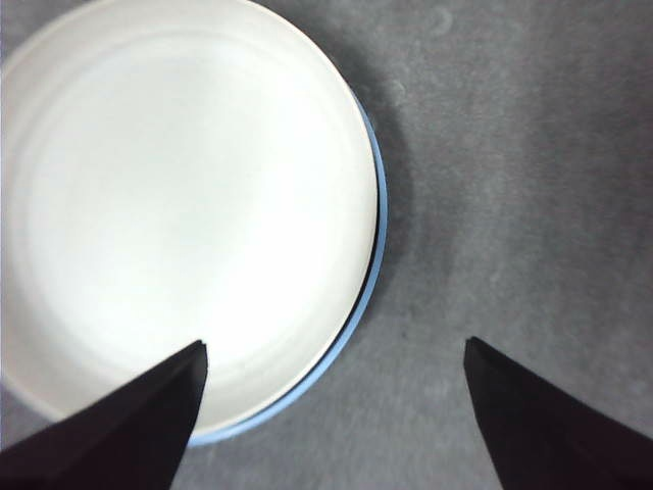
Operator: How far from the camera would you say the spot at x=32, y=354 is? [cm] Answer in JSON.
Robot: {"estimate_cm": 21.9}
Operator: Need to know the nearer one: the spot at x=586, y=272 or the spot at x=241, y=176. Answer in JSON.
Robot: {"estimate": "spot at x=586, y=272"}
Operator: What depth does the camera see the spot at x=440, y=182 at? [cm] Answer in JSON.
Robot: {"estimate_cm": 21.9}
